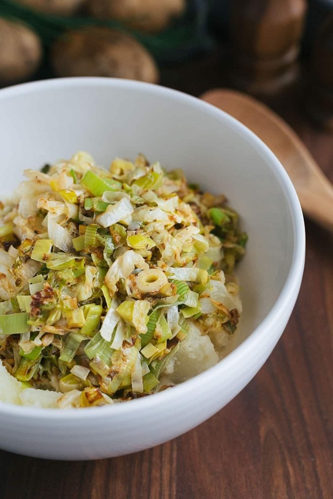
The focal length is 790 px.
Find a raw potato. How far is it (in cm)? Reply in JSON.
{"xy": [103, 56], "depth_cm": 67.2}
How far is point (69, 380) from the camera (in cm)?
45.1
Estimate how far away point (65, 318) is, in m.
0.45
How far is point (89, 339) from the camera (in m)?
0.45
